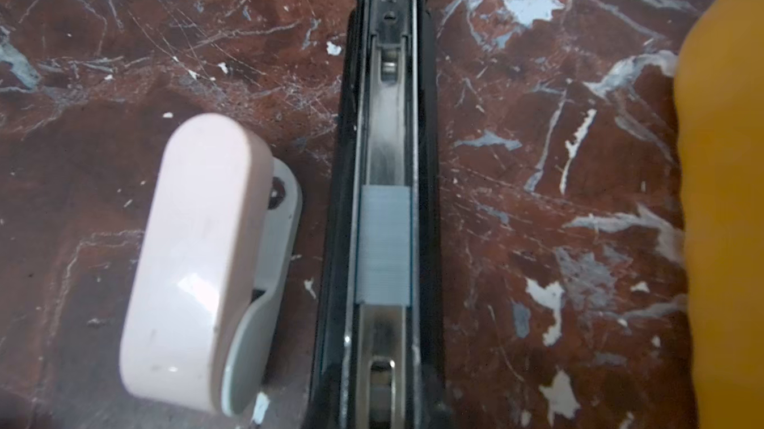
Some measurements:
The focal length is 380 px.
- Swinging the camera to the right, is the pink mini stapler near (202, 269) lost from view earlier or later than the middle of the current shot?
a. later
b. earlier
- b.
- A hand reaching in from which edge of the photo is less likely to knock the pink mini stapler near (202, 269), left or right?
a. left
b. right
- b.
